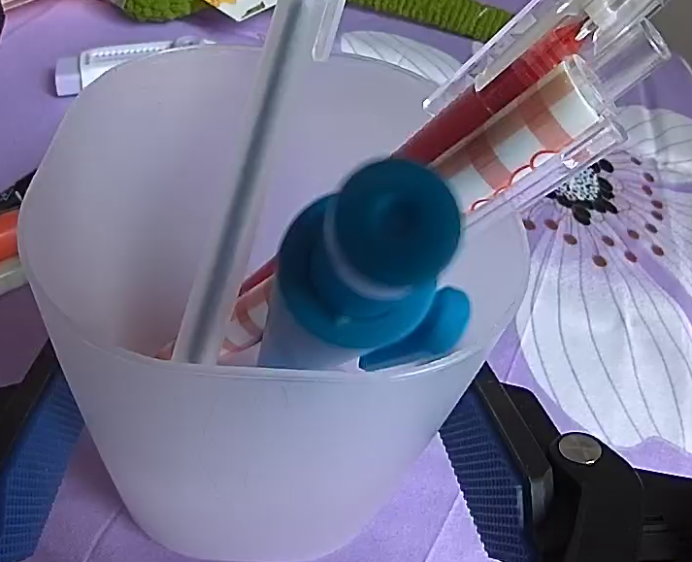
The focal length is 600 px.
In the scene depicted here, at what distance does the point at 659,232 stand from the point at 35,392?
242 millimetres

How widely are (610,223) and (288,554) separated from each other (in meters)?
0.183

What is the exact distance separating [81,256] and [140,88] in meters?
0.031

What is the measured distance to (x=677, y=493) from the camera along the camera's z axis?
0.260 feet

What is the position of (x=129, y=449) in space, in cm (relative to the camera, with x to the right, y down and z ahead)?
(-3.4, 2.9, 9.1)

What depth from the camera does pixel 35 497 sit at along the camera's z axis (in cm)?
8.0

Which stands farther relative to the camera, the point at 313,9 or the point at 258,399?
the point at 313,9

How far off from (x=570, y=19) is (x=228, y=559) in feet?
0.423

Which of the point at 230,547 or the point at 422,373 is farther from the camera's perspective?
the point at 230,547

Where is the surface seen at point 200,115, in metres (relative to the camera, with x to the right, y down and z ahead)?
(-0.026, -0.030, 0.104)

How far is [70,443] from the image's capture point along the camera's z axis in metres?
0.097

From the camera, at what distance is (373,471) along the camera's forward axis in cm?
9.8

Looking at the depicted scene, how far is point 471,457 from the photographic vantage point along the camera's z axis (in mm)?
98

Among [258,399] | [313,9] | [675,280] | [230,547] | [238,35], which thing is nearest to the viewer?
[258,399]

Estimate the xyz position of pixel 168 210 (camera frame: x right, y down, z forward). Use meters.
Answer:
(-0.035, -0.013, 0.113)

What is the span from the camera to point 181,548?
0.414 feet

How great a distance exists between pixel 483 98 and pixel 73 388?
0.077 metres

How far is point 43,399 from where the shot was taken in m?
0.087

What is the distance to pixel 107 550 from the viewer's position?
0.412 ft

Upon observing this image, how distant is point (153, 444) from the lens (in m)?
0.086

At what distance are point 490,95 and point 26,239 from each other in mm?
70

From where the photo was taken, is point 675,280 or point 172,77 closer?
point 172,77

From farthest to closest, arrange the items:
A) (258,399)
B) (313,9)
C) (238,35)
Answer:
(238,35)
(313,9)
(258,399)
